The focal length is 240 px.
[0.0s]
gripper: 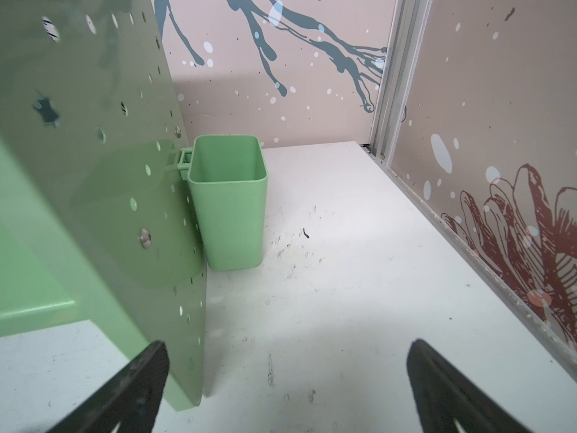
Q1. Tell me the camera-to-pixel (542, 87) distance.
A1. approx. 228 mm

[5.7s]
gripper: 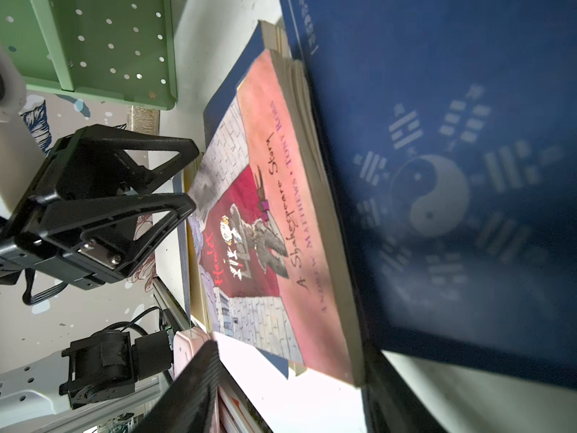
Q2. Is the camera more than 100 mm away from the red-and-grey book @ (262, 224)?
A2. yes

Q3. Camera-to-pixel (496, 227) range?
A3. approx. 61 mm

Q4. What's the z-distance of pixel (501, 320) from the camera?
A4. approx. 63 mm

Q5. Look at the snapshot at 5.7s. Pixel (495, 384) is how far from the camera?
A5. approx. 74 mm

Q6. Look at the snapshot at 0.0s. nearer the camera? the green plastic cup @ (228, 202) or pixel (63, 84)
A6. pixel (63, 84)

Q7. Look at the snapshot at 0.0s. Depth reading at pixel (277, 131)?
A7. approx. 474 mm

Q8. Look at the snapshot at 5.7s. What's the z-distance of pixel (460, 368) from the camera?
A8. approx. 81 mm

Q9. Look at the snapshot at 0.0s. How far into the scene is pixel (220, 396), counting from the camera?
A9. approx. 171 mm

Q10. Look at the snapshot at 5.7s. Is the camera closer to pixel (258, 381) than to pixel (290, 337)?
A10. no

